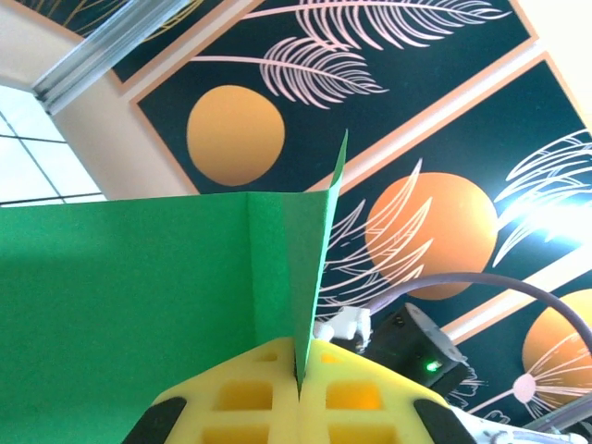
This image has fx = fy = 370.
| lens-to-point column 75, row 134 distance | 67.9 centimeters. |
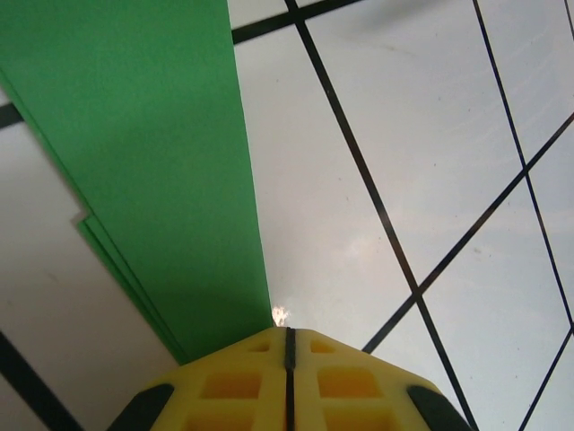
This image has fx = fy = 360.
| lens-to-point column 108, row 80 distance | 7.4 centimeters. |
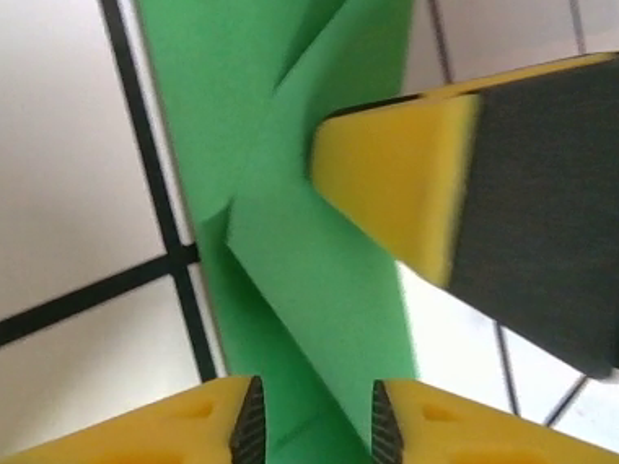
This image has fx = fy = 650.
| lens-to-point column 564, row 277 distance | 11.2 centimeters. |
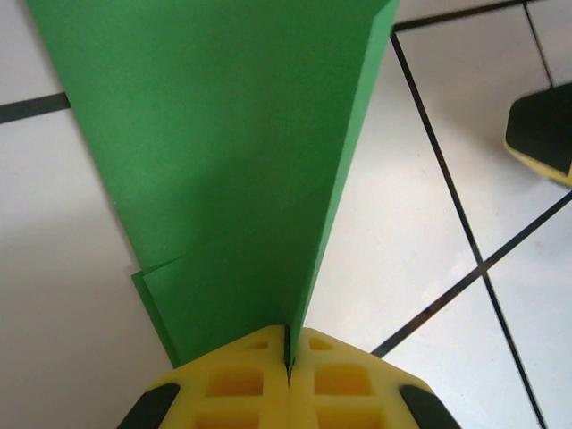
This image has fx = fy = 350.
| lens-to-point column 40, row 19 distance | 8.1 centimeters. |
